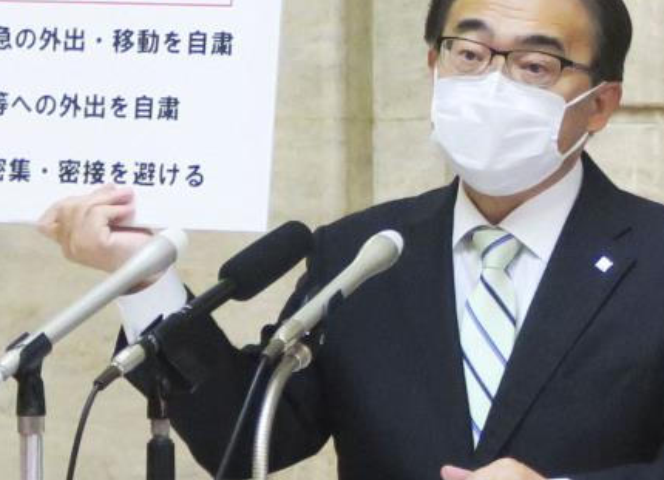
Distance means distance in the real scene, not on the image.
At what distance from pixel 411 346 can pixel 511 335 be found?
23cm

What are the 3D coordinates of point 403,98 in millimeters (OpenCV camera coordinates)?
(190, -376, 11944)

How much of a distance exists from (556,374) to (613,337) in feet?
0.45

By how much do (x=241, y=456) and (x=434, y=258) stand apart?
1.72 ft

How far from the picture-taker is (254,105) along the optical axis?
23.9ft

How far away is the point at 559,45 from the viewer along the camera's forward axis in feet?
26.3

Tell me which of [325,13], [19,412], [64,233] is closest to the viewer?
[19,412]

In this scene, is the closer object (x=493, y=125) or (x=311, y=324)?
(x=311, y=324)

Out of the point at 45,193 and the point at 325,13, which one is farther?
the point at 325,13

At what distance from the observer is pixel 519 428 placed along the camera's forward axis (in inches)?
305

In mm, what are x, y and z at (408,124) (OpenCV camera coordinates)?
(202, -305, 11913)

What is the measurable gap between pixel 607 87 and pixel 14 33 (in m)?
1.33

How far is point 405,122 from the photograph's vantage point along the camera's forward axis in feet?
39.1

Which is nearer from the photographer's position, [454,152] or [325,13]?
[454,152]

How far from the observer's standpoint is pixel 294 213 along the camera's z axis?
1173 cm

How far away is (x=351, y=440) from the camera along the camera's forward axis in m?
8.11

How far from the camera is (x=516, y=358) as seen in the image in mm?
7802

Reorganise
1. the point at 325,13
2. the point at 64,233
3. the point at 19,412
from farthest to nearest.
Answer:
the point at 325,13 > the point at 64,233 > the point at 19,412

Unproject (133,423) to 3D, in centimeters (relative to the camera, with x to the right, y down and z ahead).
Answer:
(-52, 48, 1184)

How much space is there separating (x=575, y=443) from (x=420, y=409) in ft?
1.02

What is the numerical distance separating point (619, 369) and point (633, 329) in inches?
3.7

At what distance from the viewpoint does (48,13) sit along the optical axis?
7346 millimetres

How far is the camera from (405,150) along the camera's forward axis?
1192cm
